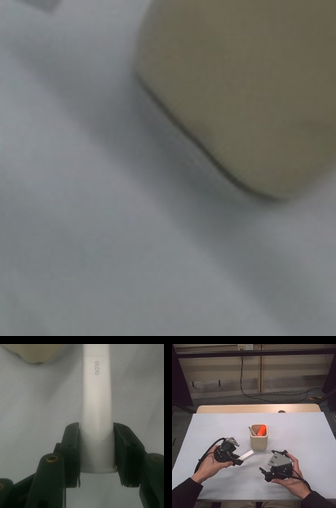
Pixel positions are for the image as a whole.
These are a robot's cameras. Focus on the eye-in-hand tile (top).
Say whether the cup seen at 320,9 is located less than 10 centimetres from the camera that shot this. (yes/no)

No

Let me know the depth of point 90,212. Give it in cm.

About 17.7 centimetres

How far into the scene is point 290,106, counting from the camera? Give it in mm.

About 176 millimetres

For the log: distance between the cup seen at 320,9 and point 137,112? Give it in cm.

About 7.5 centimetres

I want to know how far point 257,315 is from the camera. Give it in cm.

About 18.1 centimetres

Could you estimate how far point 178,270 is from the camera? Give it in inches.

About 7.0 inches

